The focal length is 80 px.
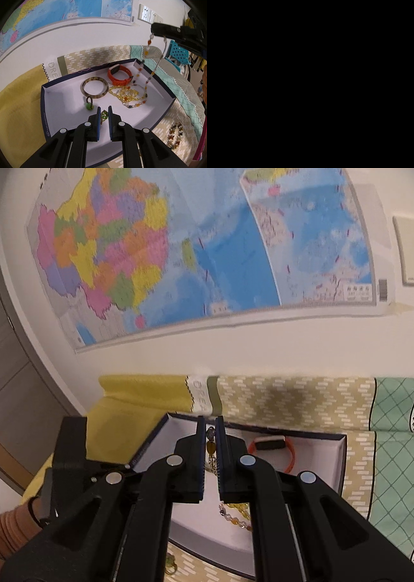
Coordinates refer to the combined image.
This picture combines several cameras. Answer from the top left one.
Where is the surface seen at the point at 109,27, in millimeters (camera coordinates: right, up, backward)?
(18, 217, -213)

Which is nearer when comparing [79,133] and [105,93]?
[79,133]

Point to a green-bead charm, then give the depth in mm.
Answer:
(89, 105), 153 mm

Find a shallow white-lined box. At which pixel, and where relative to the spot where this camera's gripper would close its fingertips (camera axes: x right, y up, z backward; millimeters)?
(60, 98), offset (-96, 14, -30)

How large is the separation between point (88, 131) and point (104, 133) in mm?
69

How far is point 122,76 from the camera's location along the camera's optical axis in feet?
0.725

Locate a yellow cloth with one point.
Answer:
[19,103]

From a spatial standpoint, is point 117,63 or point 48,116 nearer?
point 48,116

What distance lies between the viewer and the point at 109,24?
0.207 m

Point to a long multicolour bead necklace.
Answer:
(147, 50)

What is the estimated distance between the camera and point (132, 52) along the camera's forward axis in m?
0.320

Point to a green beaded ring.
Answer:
(104, 116)

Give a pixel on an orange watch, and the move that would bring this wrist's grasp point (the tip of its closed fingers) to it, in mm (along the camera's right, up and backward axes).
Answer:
(119, 75), offset (46, 73, -91)

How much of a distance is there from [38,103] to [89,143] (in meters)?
0.159

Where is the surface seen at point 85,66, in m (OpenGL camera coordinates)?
(-0.062, 0.079, -0.256)

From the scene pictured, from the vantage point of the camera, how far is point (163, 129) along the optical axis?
0.128 m

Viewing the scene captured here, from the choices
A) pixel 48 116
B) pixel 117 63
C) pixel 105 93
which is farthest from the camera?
pixel 117 63

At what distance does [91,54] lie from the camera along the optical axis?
0.791 ft

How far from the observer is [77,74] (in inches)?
7.22

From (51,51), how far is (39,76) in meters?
0.086

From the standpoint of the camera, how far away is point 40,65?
0.177 metres

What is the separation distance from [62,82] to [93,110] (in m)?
0.101

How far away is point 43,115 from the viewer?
10.8cm
